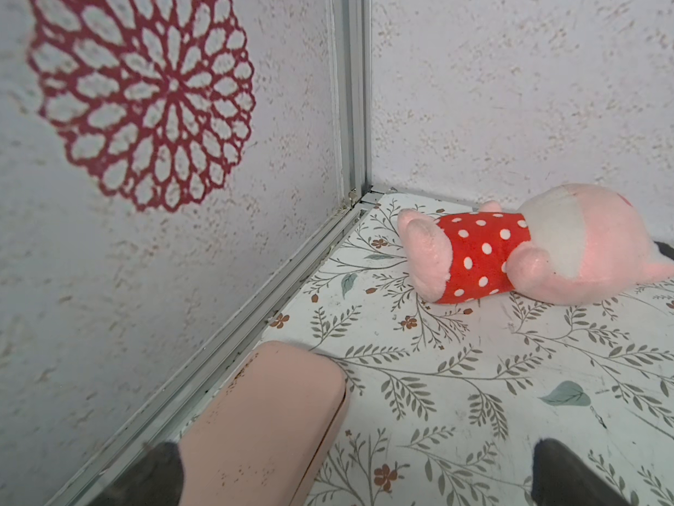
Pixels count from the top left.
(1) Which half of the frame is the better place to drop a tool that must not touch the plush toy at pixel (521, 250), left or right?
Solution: left
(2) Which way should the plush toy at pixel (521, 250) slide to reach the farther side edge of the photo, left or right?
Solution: left
